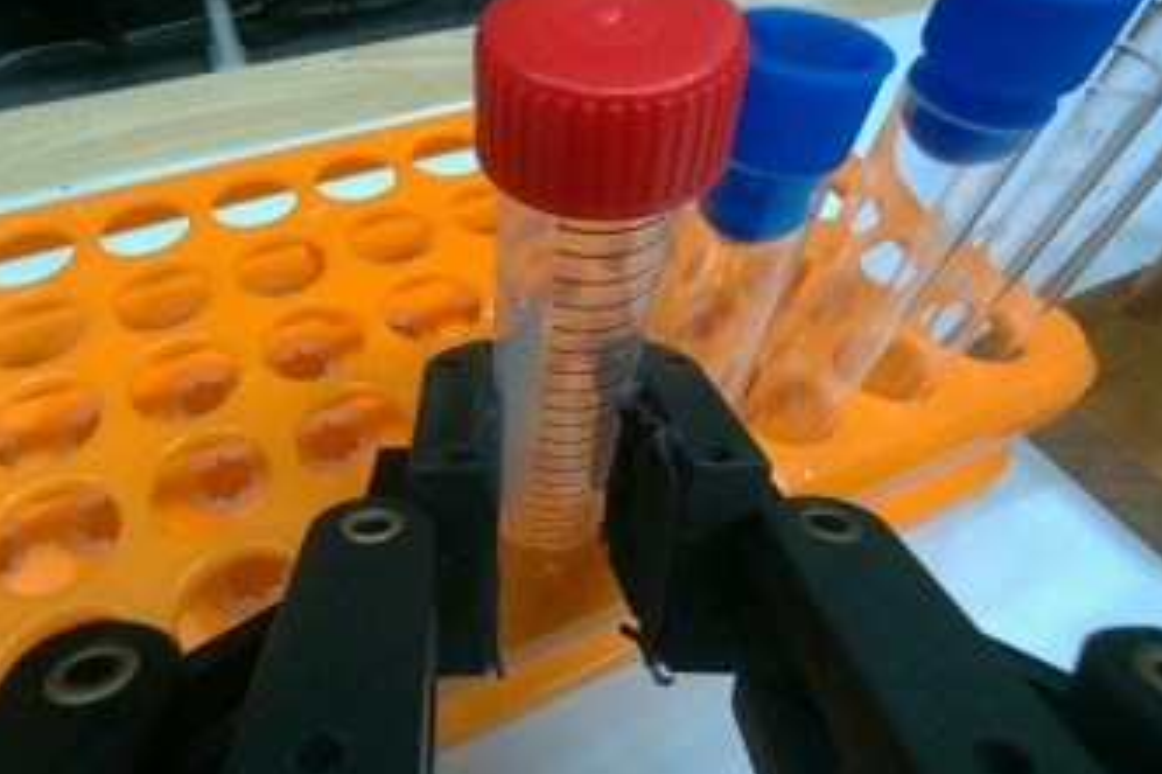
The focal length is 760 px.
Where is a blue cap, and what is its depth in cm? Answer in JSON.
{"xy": [820, 61], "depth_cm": 6.4}
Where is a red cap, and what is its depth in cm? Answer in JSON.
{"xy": [614, 43], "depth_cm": 4.8}
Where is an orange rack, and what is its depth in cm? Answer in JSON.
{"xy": [71, 390], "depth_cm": 13.0}
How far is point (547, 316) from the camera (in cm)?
6.5
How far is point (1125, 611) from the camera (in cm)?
15.6
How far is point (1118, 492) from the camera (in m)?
0.17
